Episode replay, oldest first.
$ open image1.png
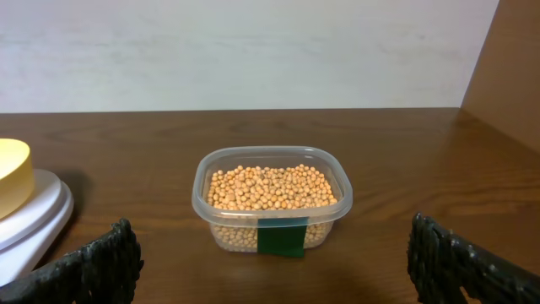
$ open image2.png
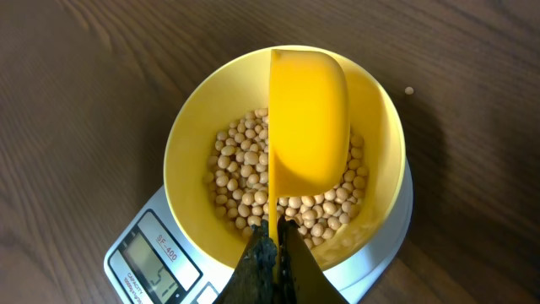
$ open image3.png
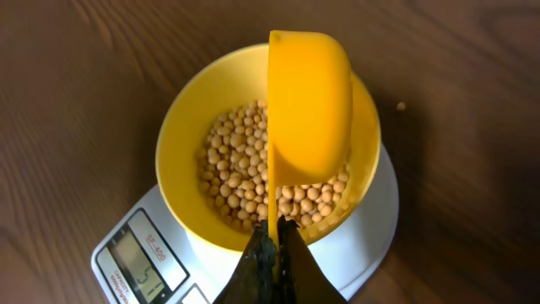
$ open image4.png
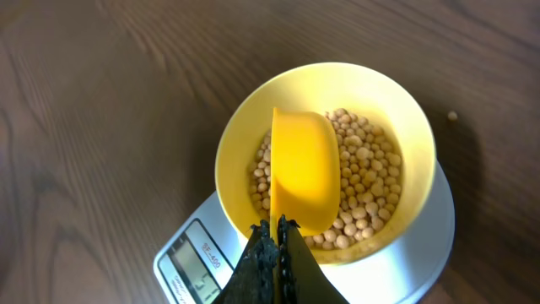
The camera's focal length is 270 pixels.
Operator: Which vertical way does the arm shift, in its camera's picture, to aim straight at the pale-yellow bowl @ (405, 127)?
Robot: Up, as the camera sees it.
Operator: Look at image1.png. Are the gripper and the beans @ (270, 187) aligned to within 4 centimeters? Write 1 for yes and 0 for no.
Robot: 0
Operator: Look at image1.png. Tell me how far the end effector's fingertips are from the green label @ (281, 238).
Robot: The green label @ (281, 238) is 18.3 centimeters away.
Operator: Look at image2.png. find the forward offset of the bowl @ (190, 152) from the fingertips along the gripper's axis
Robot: Still 7.5 centimeters.
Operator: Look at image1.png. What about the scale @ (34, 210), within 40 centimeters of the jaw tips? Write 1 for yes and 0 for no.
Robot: 1
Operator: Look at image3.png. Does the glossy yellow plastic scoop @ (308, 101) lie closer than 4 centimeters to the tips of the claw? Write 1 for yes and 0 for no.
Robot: 0
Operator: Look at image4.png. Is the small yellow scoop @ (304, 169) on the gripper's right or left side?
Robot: Easy: right.
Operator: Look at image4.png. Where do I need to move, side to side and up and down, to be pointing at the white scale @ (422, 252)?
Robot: 8.8 centimeters right and 4.6 centimeters down in the gripper's own frame.
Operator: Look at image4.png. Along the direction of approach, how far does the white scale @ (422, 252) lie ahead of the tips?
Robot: The white scale @ (422, 252) is 4.5 centimeters ahead.
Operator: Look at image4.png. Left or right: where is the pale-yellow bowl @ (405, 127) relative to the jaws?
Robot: Confirmed: right.
